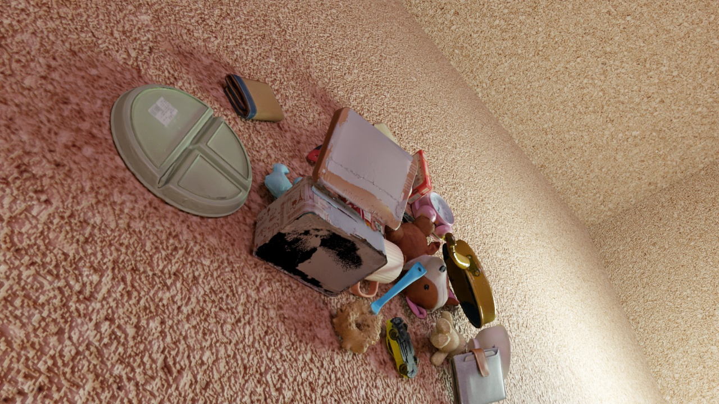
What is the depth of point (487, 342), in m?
1.05
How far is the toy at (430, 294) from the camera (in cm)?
102.9
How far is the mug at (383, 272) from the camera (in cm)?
91.6
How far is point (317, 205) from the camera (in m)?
0.72
